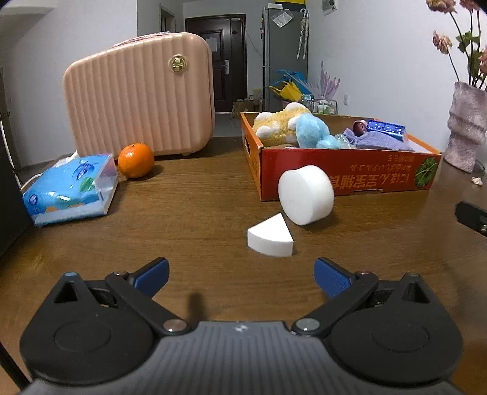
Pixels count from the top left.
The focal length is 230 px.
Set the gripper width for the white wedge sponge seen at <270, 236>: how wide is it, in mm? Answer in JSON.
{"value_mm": 39}
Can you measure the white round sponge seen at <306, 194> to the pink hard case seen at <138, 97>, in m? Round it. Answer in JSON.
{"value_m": 0.32}
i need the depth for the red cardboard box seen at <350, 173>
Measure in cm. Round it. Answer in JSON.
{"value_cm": 27}
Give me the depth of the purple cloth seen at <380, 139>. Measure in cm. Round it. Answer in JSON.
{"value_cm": 29}
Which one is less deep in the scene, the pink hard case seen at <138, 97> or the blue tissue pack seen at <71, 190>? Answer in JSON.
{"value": "blue tissue pack"}
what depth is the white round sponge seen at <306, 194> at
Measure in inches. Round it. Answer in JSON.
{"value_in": 8}
